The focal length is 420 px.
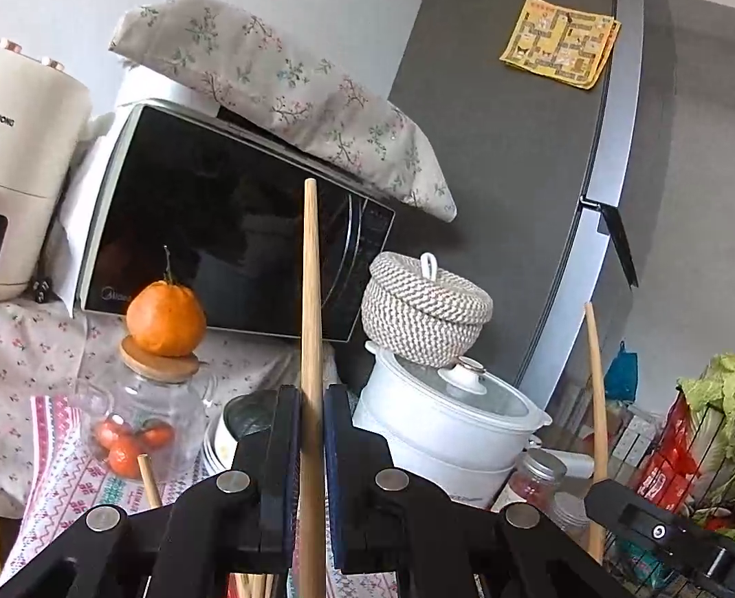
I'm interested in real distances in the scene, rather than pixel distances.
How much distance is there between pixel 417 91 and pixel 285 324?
2.264 ft

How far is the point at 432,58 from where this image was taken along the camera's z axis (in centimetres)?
94.3

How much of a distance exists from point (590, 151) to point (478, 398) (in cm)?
51.5

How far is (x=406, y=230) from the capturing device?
930 millimetres

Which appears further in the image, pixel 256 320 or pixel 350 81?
pixel 256 320

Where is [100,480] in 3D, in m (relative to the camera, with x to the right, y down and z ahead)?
(-0.253, 0.181, 0.322)

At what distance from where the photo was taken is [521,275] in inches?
29.53

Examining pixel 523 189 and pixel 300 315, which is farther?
pixel 523 189

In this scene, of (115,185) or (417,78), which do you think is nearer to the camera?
(115,185)

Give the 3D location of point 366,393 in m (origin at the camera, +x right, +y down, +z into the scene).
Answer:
(0.000, 0.117, 0.514)

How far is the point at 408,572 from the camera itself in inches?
2.46

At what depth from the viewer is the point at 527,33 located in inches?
29.94

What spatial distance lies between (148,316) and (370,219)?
1.346 ft

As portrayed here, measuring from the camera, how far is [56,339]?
417mm

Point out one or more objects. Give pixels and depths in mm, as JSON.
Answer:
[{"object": "black-doored microwave", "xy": [223, 239], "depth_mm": 511}, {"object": "white lidded pot", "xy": [450, 431], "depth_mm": 426}, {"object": "orange", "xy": [165, 318], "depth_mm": 358}]

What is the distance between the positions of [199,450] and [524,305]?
58.9 centimetres

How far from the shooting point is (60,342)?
42.2 cm

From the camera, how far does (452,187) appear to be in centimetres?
86.9
